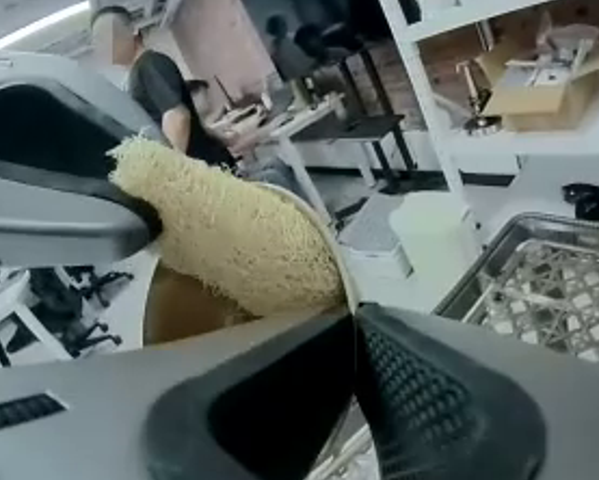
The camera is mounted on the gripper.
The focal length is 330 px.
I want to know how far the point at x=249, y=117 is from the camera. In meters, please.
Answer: approximately 2.343 meters
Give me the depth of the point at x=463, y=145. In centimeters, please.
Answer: approximately 94.1 centimeters
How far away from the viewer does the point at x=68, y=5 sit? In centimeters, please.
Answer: approximately 242.7 centimeters
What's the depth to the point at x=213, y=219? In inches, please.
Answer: approximately 4.2 inches
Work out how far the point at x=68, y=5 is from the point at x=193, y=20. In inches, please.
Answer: approximately 59.9 inches
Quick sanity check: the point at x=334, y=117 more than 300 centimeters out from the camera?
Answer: no
